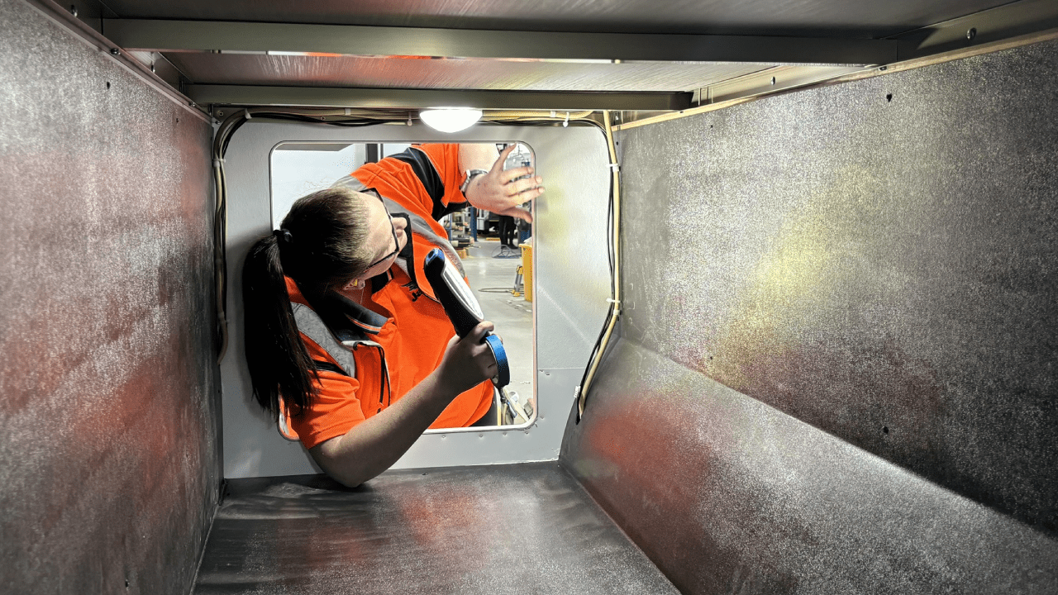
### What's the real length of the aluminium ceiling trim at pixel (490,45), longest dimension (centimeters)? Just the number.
84.5

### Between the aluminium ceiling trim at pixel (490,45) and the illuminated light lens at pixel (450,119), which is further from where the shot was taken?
illuminated light lens

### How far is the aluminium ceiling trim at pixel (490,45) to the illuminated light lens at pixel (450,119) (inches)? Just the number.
17.5

